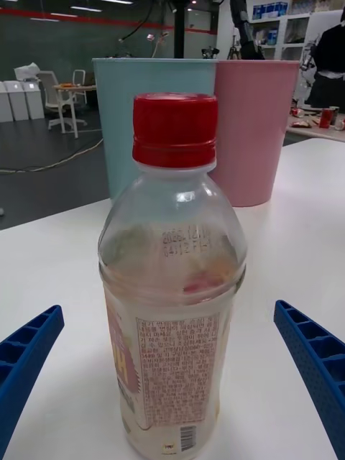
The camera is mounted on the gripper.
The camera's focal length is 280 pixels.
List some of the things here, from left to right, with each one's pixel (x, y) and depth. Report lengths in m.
- white trash bin: [14, 89], 5.309 m
- white trash bin: [33, 96], 5.486 m
- white chair: [49, 80], 4.659 m
- wooden table: [70, 90], 4.253 m
- light blue bin: [118, 81], 0.313 m
- clear plastic bottle: [172, 249], 0.102 m
- pink bin: [254, 97], 0.398 m
- white shelf: [276, 19], 6.185 m
- white shelf: [285, 45], 6.196 m
- white shelf: [307, 15], 5.726 m
- red can: [327, 115], 1.529 m
- wooden table: [330, 134], 1.462 m

